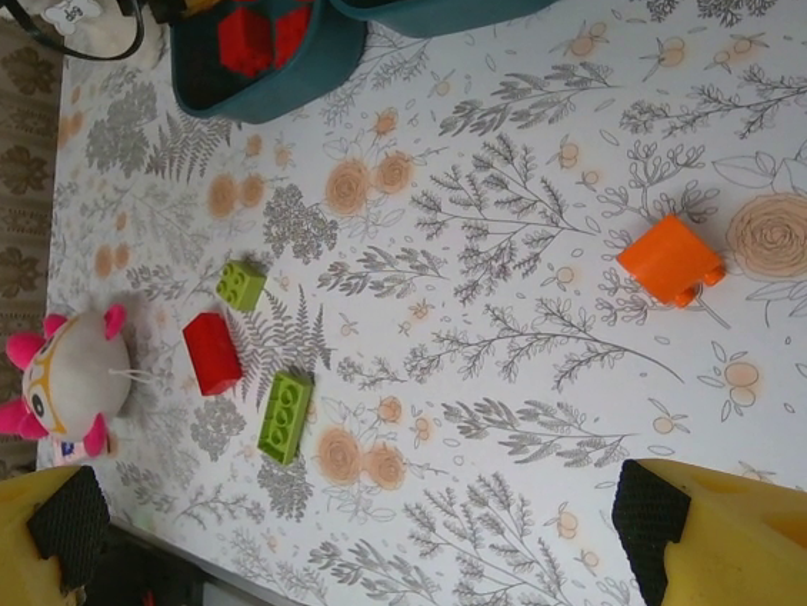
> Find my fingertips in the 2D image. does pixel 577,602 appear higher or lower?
In the 2D image, pixel 577,602 appears lower than the fingertips.
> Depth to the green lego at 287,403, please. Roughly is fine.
That's 423mm.
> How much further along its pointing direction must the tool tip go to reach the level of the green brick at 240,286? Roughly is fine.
Approx. 336mm.
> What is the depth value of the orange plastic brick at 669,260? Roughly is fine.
Close to 254mm.
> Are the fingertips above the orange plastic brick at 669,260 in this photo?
No.
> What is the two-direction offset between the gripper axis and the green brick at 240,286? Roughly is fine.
You'd move 90mm left and 127mm down.
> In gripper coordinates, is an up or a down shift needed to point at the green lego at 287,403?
It's down in the gripper's frame.
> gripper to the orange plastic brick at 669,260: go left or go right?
Going by the photo, right.
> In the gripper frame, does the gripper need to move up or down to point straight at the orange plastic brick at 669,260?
It's down in the gripper's frame.
